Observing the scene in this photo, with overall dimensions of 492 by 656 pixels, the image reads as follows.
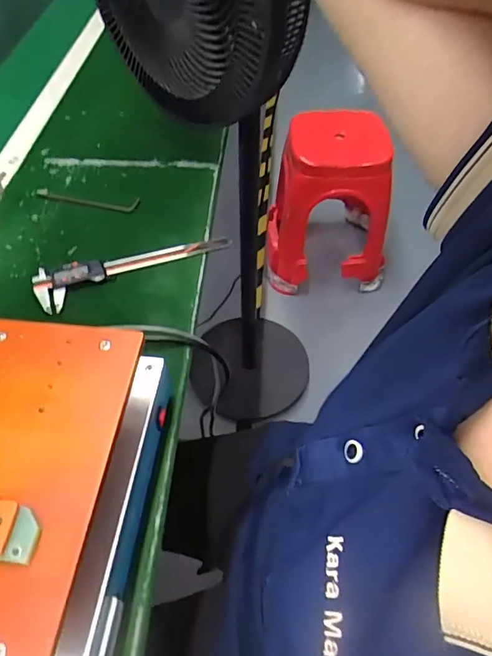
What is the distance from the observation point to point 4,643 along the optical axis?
25.7 cm

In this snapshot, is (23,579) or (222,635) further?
(222,635)

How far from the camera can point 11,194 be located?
657 millimetres

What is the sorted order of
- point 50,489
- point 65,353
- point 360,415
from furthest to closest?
point 65,353, point 50,489, point 360,415

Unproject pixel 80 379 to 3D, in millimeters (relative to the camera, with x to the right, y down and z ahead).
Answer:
(-123, 39, 354)

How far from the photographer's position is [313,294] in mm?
1509

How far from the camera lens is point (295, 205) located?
125.4 centimetres

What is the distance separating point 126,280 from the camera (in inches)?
22.29

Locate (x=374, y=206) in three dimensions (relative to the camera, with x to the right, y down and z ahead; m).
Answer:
(0.366, -0.345, 1.359)

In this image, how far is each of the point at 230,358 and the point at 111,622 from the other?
3.265ft

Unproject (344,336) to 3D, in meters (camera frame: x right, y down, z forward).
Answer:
(0.279, 0.024, 1.349)

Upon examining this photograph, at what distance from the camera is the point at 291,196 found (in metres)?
1.234

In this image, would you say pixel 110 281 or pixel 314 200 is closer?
pixel 110 281

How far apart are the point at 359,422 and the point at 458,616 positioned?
0.437 feet

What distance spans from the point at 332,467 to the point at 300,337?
3.585 ft

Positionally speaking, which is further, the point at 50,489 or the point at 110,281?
the point at 110,281

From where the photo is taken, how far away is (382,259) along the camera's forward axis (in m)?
1.462

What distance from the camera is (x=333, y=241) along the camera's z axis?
1.635 metres

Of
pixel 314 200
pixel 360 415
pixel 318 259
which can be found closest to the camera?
pixel 360 415

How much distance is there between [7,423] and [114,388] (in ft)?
0.245

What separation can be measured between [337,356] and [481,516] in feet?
3.798

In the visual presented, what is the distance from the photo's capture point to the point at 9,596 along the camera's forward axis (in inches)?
10.64

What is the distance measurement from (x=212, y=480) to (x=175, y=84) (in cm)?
53.3
